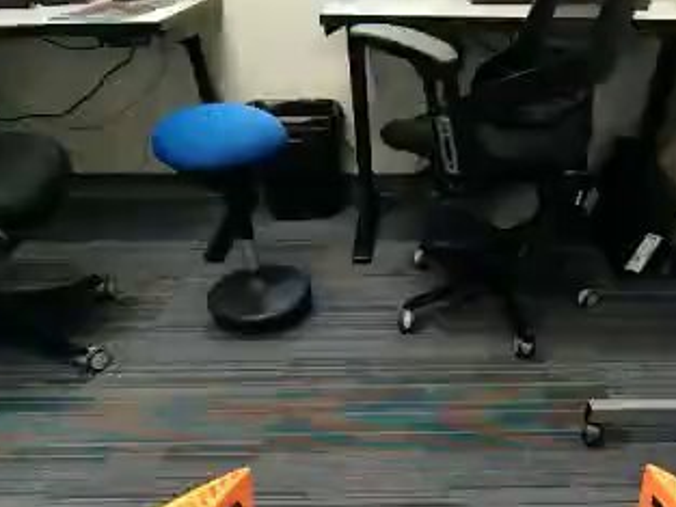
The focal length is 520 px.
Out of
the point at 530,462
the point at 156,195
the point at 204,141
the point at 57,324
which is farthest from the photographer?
the point at 156,195

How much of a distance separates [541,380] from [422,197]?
1.274m

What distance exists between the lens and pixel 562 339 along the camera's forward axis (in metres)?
1.497

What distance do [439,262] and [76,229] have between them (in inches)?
60.10

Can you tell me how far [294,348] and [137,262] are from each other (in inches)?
33.81

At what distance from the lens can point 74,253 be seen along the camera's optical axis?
2.249m

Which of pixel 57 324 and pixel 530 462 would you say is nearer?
pixel 530 462

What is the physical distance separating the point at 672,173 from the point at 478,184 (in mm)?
1038

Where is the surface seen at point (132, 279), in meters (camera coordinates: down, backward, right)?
(0.112, -2.046, -0.730)

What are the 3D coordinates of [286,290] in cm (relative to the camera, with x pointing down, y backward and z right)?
(12.6, -174.3, -16.5)

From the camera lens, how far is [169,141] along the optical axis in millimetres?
1406

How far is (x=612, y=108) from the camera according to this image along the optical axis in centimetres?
209.2

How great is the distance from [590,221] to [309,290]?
4.091 feet

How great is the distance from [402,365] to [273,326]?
46.3 centimetres

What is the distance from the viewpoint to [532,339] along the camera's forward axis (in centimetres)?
143.5

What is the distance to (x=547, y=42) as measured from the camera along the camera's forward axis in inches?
44.83

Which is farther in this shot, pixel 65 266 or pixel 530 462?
pixel 65 266

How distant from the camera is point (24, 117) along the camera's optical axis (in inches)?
100.84

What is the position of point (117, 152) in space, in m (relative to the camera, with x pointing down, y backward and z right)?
(-0.412, -2.609, -0.942)

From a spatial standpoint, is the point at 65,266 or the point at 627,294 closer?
the point at 627,294

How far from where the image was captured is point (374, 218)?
2.173 m

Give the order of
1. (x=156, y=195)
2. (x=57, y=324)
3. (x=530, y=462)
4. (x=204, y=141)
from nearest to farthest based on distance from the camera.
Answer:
1. (x=530, y=462)
2. (x=204, y=141)
3. (x=57, y=324)
4. (x=156, y=195)

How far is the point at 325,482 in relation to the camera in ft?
3.788
